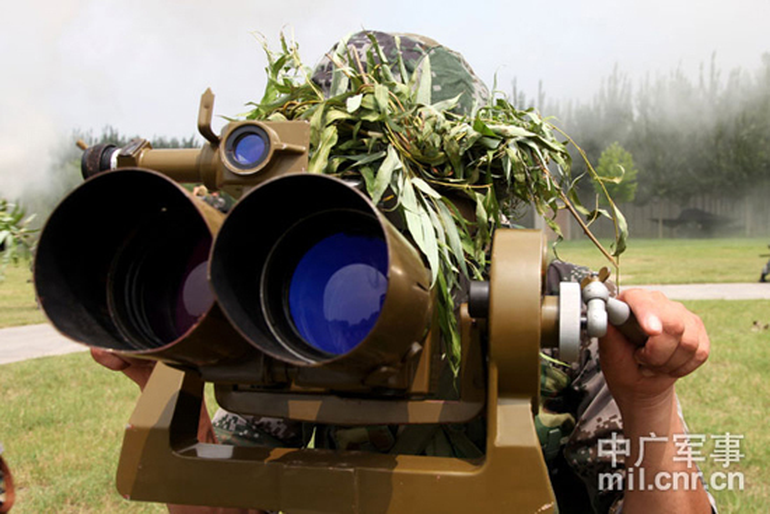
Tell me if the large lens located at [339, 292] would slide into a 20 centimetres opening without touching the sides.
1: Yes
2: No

1: Yes

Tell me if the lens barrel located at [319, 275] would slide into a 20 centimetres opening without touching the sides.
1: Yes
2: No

1: Yes

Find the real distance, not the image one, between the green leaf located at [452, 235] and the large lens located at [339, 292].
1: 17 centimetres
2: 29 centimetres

1: 17 centimetres

